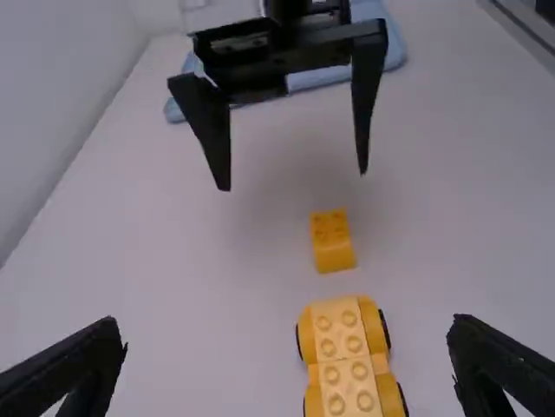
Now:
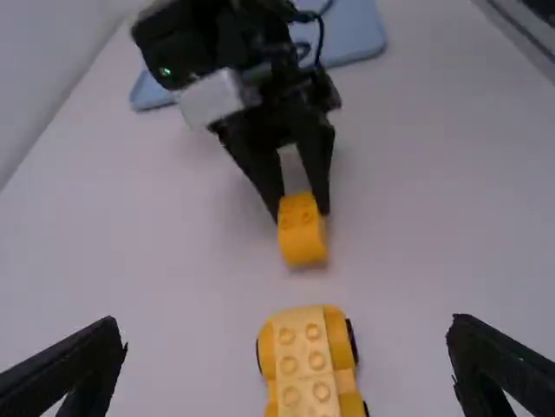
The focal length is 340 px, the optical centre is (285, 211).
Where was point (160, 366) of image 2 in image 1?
[204, 353]
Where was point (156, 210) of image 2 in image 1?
[193, 213]
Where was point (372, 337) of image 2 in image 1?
[402, 327]
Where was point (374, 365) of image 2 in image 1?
[404, 352]
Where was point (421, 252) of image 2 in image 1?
[446, 249]
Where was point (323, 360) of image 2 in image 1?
[360, 344]
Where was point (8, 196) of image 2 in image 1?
[54, 202]
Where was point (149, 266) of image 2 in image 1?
[189, 264]
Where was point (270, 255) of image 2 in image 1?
[302, 253]
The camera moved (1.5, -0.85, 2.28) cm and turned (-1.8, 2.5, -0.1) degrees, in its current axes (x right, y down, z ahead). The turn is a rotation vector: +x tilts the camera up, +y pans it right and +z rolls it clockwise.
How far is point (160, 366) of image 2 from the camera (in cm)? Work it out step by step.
Match in image 1: (204, 353)
Lens distortion: small
Corrected for the turn = (204, 353) rotated by (1.8, -2.5, 0.1) degrees = (189, 342)
Disparity in x = 189 - 160 = 29 px
Pixels from centre = 189 - 285 = -96 px
Depth = (focal length * move right - pixels from centre * move ahead) / disparity = (340 * 1.5 - (-96) * 2.28) / 29 = (510 - (-218.88)) / 29 = 728.88 / 29 = 25.1 cm
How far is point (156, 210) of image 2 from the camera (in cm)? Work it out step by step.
Match in image 1: (193, 213)
Lens distortion: small
Corrected for the turn = (193, 213) rotated by (1.8, -2.5, 0.1) degrees = (177, 202)
Disparity in x = 177 - 156 = 21 px
Pixels from centre = 177 - 285 = -108 px
Depth = (focal length * move right - pixels from centre * move ahead) / disparity = (340 * 1.5 - (-108) * 2.28) / 21 = (510 - (-246.24)) / 21 = 756.24 / 21 = 36.0 cm
